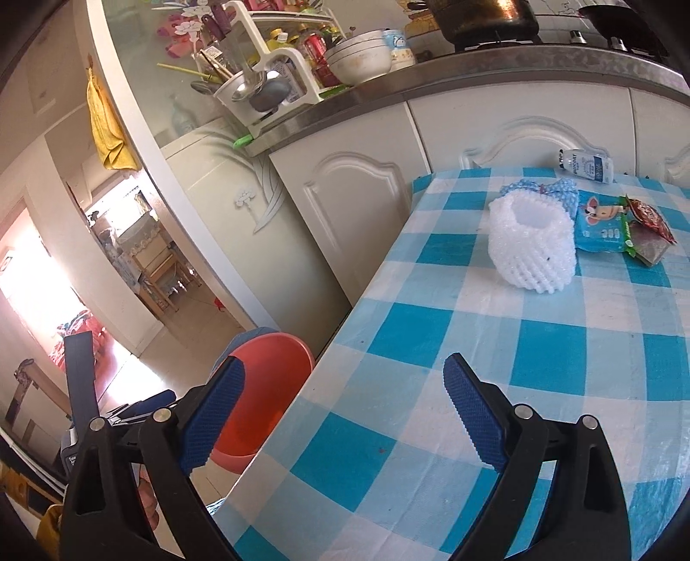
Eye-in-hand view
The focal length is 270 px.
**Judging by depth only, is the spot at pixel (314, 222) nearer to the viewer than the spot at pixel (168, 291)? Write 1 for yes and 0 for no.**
1

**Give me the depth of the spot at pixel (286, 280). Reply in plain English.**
Approximately 83.4 centimetres.

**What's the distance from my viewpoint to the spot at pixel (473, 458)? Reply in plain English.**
About 11.6 centimetres.

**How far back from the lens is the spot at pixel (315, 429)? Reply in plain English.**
I'd say 17.2 centimetres.

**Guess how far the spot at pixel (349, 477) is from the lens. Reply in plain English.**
I'd say 13.6 centimetres.

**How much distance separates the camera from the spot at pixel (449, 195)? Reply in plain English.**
About 35.3 centimetres from the camera.

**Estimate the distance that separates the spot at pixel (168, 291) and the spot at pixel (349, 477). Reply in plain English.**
Estimated: 284.6 centimetres.

